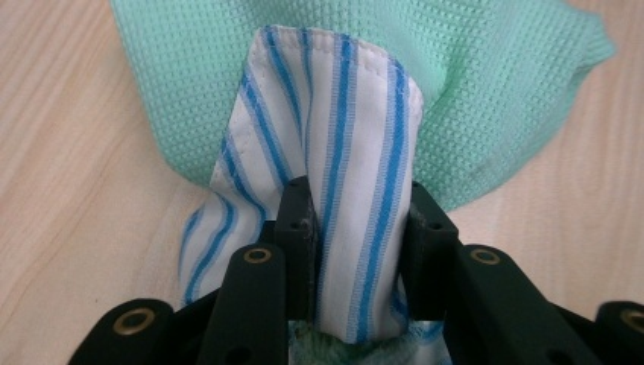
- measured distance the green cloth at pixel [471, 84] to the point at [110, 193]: 5 inches
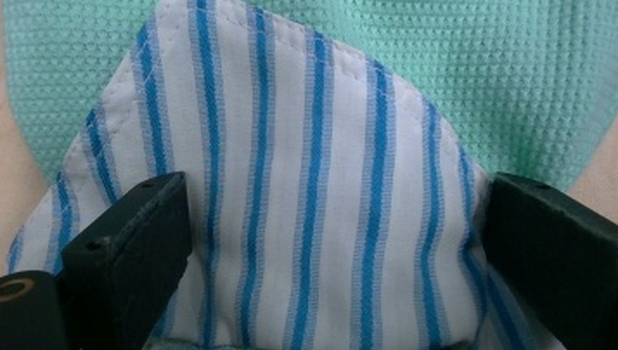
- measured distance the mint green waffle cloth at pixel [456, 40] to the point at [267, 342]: 3 inches
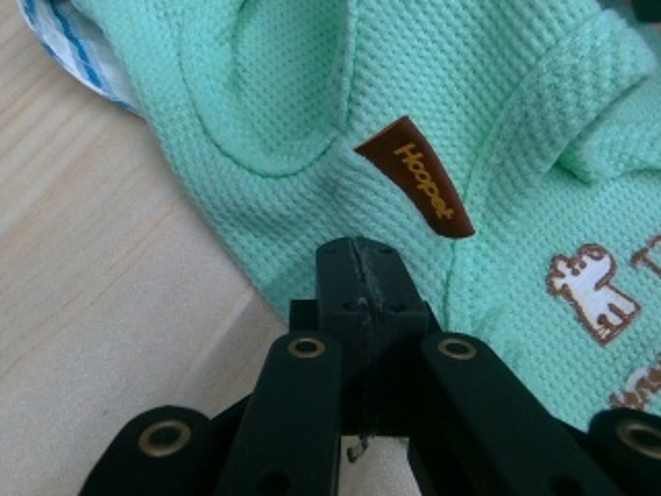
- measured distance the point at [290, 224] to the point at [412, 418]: 2 inches
